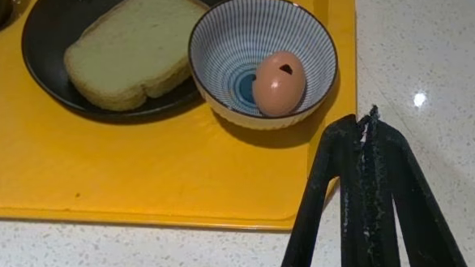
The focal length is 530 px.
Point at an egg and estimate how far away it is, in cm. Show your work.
Location: (277, 89)
Opposite edges: (274, 53), (283, 115)
Size in pixels = √((283 − 274)² + (115 − 53)²) = 63 px
Physical size ≈ 5.0 cm
Distance from the camera = focal length × physical size / size in pixels = 530 × 5.0 / 63 = 42.1 cm
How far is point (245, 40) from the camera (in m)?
0.44
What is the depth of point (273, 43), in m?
0.45
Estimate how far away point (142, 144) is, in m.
0.44
